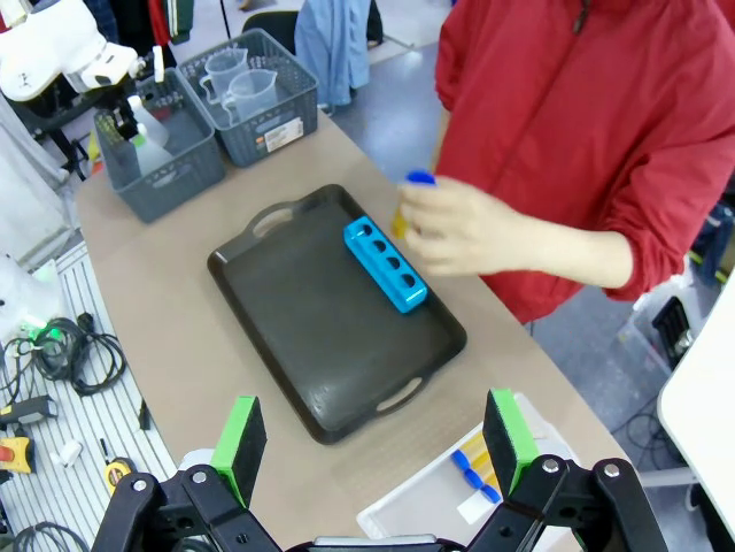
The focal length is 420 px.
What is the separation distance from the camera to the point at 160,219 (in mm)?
771

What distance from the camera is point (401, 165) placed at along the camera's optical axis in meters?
1.972

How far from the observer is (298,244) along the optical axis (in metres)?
0.737

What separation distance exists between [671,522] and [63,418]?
215.5 centimetres

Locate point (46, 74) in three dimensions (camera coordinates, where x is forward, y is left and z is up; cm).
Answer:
(41.2, 46.0, 29.9)

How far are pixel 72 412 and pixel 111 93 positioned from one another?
66.3 centimetres

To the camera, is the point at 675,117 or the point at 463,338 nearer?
the point at 675,117

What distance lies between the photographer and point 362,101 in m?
2.173

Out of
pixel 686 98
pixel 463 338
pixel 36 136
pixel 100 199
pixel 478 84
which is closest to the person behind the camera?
pixel 686 98

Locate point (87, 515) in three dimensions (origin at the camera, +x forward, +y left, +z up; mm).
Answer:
(636, 589, -487)

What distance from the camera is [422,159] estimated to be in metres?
1.992

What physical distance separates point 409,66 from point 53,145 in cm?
240.0

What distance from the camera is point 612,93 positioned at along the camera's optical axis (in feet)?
1.353

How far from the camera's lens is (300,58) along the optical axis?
177.1 cm

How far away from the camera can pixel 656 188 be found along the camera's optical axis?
41.7 cm

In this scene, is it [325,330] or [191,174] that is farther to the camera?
[191,174]

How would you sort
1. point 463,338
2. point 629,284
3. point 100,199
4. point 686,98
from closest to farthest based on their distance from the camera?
point 686,98 < point 629,284 < point 463,338 < point 100,199

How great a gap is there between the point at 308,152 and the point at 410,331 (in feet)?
1.421

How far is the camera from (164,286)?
2.320ft

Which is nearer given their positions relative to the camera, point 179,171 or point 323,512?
point 323,512

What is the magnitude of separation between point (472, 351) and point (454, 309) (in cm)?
7.6

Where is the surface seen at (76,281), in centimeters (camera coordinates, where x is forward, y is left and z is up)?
(86.1, 72.4, 0.6)

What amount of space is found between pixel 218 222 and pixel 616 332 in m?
1.636
